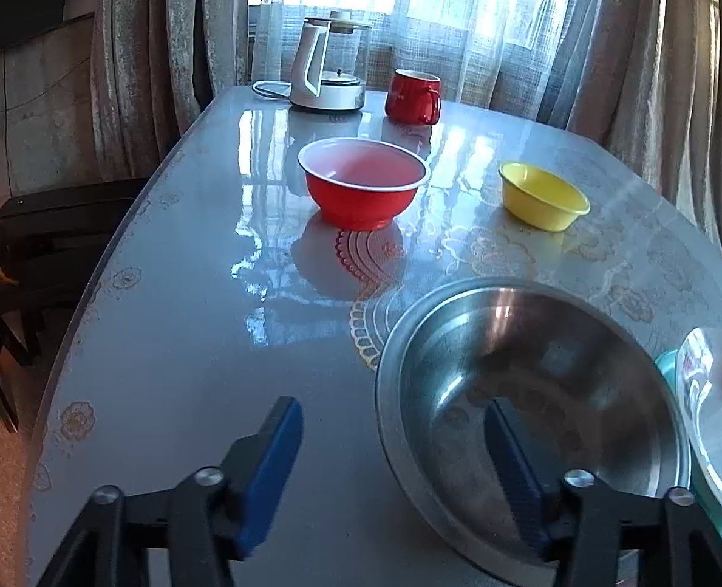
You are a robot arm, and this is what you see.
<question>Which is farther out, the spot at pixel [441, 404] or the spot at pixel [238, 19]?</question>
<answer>the spot at pixel [238, 19]</answer>
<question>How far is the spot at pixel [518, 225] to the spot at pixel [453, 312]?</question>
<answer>around 237mm</answer>
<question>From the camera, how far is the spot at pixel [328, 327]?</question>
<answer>around 238mm</answer>
